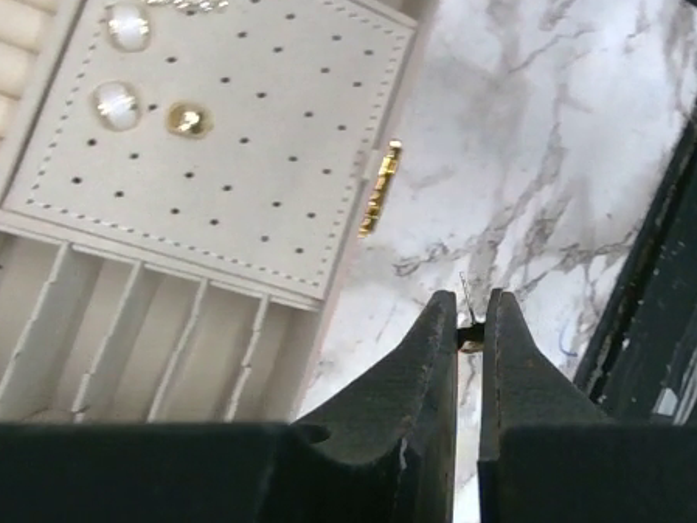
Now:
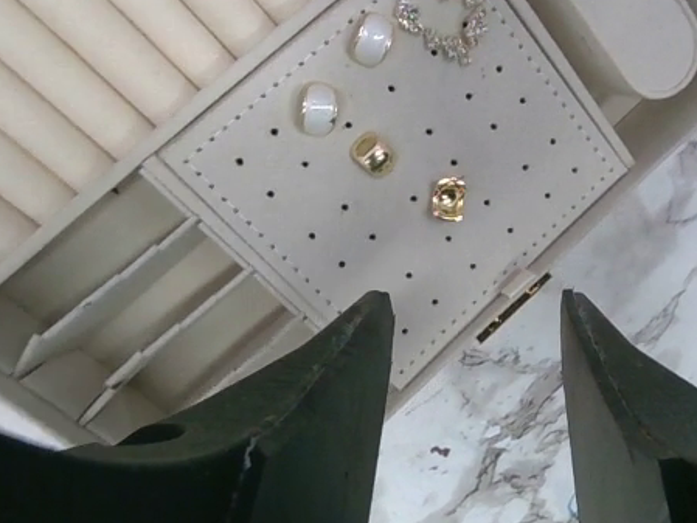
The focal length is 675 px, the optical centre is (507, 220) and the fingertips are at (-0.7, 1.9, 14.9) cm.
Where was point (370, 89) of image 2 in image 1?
[153, 68]
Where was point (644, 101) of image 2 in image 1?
out of view
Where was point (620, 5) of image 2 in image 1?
out of view
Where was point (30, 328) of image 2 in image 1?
out of view
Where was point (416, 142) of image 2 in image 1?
[219, 93]
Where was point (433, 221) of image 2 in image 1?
[272, 150]
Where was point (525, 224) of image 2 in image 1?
[351, 116]
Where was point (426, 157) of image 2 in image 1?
[234, 101]
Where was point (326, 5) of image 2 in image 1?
[71, 17]
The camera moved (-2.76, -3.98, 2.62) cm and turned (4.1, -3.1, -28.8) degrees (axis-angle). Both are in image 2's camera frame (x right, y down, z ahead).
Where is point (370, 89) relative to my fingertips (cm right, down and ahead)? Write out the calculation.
Same point in image 1: (153, 68)
Lens distortion: small
Corrected for the turn = (153, 68) rotated by (-4.1, 3.1, 28.8) degrees = (303, -17)
Parallax in y = -17 − 89 = -106 px
Pixels from centre = -17 − 220 = -237 px
Depth = (focal length × move down − pixels from centre × move ahead) / parallax = (675 × (-3.98) − (-237) × 2.62) / (-106) = (-2686.5 − (-620.94)) / (-106) = -2065.56 / (-106) = 19.5 cm
Right of the camera = (x − centre x) × depth / focal length = (370 − 507) × 19.5 / 675 = -4.0 cm
Down from the camera = (y − centre y) × depth / focal length = (89 − 220) × 19.5 / 675 = -3.8 cm
Offset = (right, down, depth) − fingertips = (-4.0, -3.8, 19.5) − (-0.7, 1.9, 14.9) = (-3.3, -5.7, 4.6) cm
Between the fingers? no
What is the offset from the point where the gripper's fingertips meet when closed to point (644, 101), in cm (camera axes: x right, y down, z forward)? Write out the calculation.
Same point in image 1: out of view, so can't triangulate
Estimated depth ≈ 22.6 cm
Right of the camera = (x − centre x) × depth / focal length = (644 − 507) × 22.6 / 675 = 4.6 cm
Down from the camera = (y − centre y) × depth / focal length = (101 − 220) × 22.6 / 675 = -4.0 cm
Offset = (right, down, depth) − fingertips = (4.6, -4.0, 22.6) − (-0.7, 1.9, 14.9) = (5.3, -5.9, 7.7) cm
Between the fingers? no
